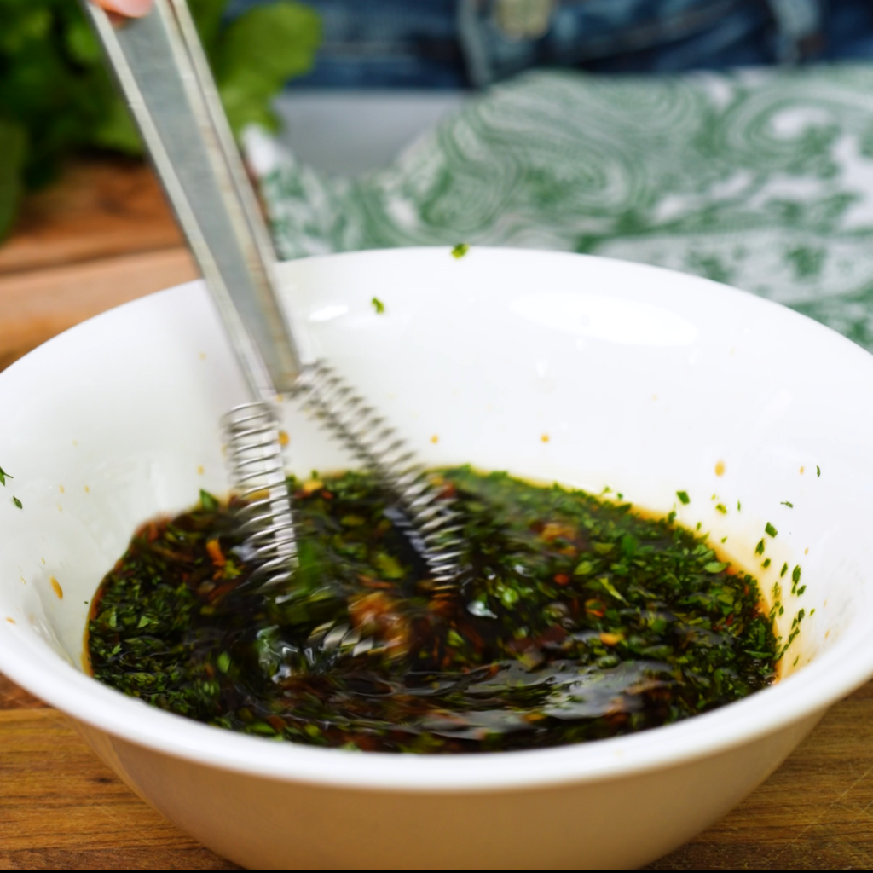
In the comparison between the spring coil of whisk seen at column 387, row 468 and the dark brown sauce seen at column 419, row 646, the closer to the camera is the dark brown sauce.
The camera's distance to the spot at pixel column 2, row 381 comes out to 12.4 inches.
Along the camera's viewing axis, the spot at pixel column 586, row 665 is 12.1 inches out.
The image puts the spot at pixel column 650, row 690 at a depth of 11.9 inches.
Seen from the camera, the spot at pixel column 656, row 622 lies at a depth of 12.6 inches.
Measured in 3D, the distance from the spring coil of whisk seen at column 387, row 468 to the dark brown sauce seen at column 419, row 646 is 2.3 inches.
